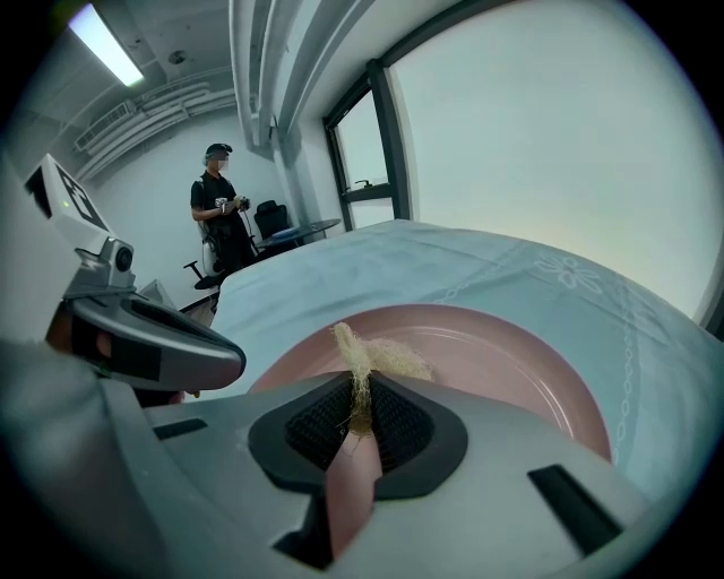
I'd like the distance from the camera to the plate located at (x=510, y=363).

About 4.4 inches

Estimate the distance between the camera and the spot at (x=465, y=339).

About 5.8 inches

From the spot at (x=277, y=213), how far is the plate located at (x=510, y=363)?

About 111.1 inches

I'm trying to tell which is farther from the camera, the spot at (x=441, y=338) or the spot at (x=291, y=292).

The spot at (x=291, y=292)

